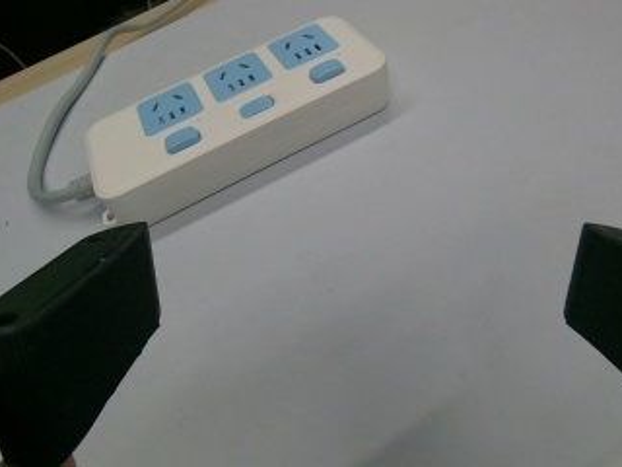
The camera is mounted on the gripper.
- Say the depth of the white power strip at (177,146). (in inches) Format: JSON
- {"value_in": 8.3}
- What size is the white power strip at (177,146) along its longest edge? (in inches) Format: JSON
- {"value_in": 6.5}
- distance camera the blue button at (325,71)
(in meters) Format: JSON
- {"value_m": 0.220}
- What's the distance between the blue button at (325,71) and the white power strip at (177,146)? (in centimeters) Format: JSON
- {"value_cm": 8.5}
